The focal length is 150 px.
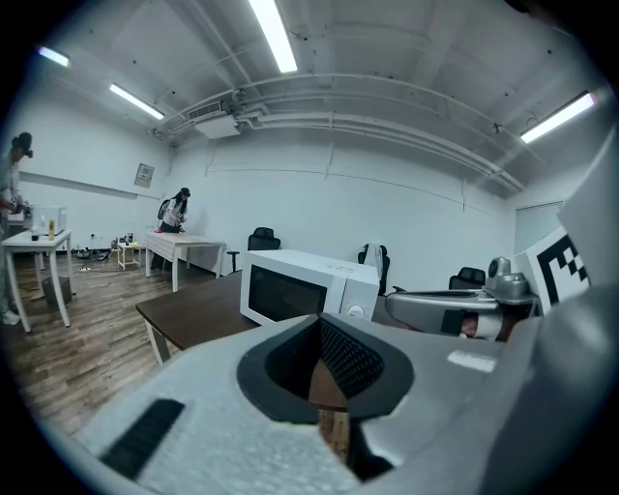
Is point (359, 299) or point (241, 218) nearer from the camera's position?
point (359, 299)

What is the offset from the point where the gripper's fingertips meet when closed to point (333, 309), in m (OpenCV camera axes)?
(0.044, 0.112, 0.242)

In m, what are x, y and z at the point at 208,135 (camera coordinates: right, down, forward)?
(-2.141, -2.247, 2.183)

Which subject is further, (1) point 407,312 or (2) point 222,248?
(2) point 222,248

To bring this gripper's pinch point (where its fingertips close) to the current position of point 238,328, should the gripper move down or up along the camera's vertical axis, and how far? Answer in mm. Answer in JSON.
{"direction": "down", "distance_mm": 225}

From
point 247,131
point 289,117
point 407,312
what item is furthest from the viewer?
point 247,131

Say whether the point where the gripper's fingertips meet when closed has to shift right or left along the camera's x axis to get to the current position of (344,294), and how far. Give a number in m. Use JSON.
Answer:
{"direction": "right", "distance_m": 0.070}

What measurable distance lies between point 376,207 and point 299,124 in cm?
169.3

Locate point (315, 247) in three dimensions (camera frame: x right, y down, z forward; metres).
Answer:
(0.043, 0.028, 2.200)

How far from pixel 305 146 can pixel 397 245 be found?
2.191m

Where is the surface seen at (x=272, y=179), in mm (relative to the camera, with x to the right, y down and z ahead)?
(-689, -1117, 2299)

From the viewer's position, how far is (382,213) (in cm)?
203.4

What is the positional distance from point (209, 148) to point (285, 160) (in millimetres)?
2064

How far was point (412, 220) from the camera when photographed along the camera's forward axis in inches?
77.14

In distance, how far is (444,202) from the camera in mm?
1854

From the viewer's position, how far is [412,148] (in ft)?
6.281

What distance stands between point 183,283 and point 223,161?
7.957 ft

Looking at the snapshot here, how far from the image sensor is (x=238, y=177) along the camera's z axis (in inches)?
94.76

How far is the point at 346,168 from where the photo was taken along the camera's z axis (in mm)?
2106

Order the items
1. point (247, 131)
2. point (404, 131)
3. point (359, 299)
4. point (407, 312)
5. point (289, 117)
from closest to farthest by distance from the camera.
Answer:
1. point (407, 312)
2. point (359, 299)
3. point (404, 131)
4. point (289, 117)
5. point (247, 131)

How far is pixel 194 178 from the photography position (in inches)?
102.43

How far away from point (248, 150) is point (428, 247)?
360.4cm

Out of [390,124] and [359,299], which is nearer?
[359,299]

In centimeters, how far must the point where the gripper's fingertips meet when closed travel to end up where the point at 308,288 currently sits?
27.9

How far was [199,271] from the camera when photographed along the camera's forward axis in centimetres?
253.2

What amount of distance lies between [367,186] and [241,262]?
2.430m

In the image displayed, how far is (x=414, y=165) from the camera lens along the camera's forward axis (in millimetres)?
1925
